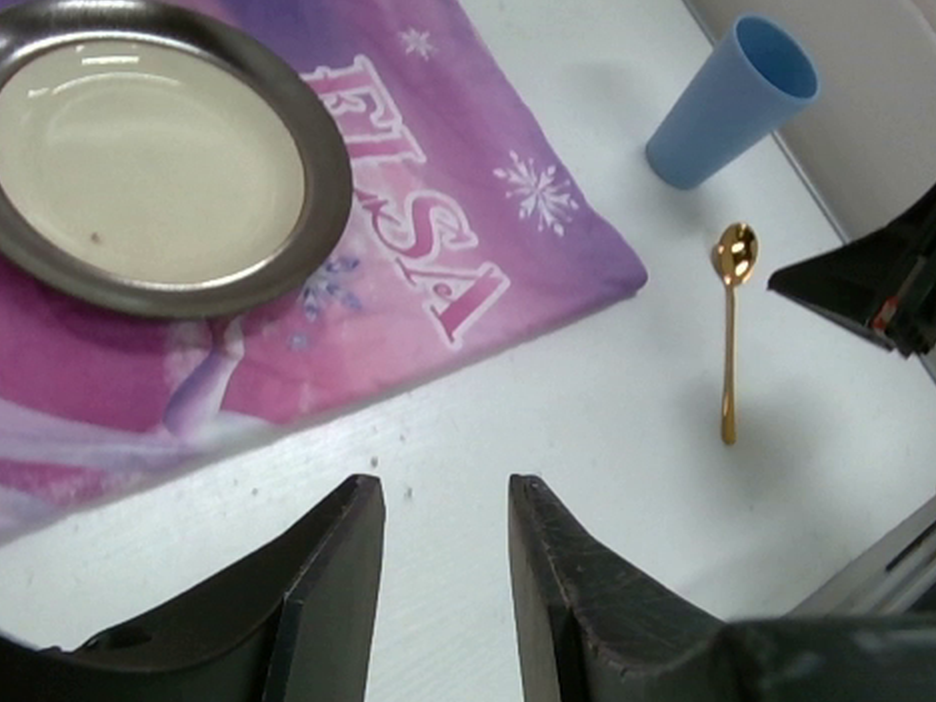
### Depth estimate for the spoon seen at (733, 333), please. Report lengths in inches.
25.1 in.

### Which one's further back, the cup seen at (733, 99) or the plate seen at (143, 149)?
The cup.

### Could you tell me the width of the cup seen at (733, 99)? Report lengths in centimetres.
7.1 cm.

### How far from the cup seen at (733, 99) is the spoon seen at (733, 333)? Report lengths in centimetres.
18.1 cm.

